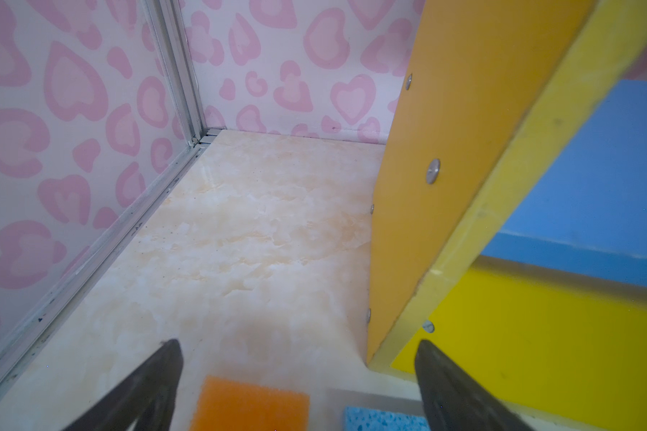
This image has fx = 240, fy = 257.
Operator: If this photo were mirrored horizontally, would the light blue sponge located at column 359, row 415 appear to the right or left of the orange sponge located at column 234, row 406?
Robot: left
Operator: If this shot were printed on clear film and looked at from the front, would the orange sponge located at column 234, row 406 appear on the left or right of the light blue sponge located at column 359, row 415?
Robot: left
